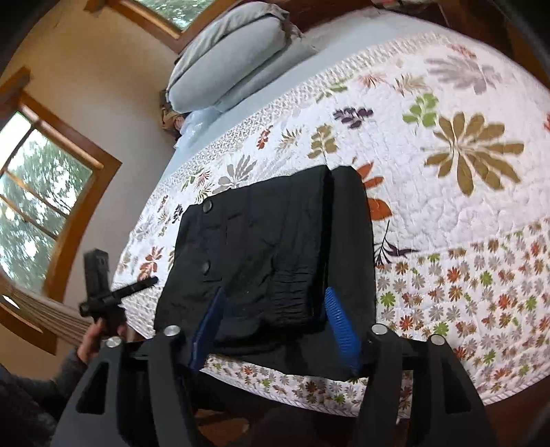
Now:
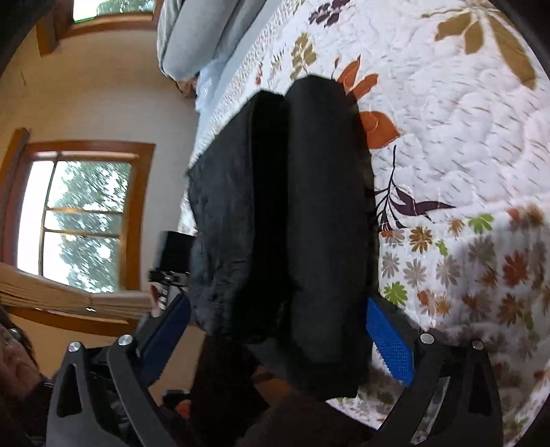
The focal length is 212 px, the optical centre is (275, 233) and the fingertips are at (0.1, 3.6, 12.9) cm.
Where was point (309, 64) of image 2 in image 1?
[329, 152]
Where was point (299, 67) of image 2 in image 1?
[318, 151]
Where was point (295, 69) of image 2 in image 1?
[314, 151]
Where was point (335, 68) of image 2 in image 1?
[352, 163]
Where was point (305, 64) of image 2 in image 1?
[325, 151]
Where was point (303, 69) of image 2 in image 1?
[322, 154]
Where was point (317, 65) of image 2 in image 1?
[336, 155]
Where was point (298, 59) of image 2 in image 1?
[318, 144]
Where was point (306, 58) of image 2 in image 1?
[326, 146]
